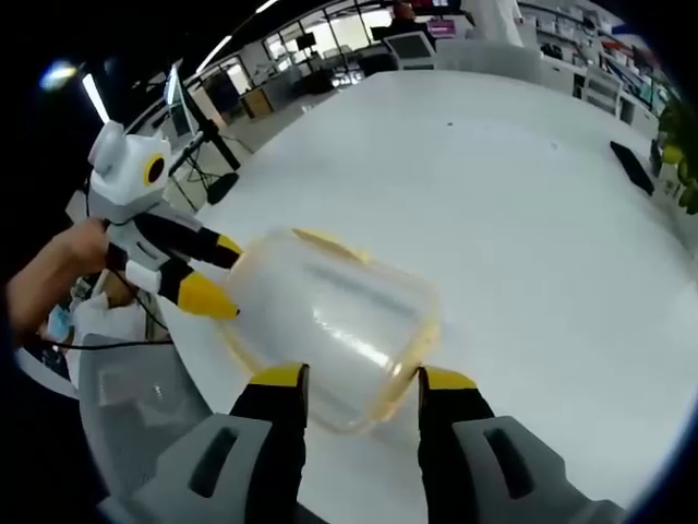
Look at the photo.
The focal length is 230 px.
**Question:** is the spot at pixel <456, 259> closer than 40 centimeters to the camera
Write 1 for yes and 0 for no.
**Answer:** 1

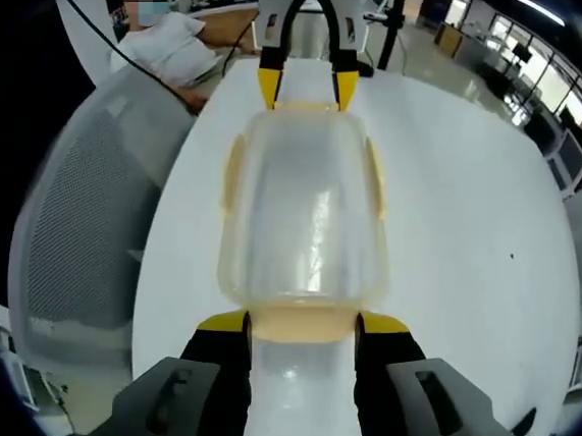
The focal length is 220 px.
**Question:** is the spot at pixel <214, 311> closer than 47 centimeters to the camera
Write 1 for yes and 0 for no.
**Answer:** 1

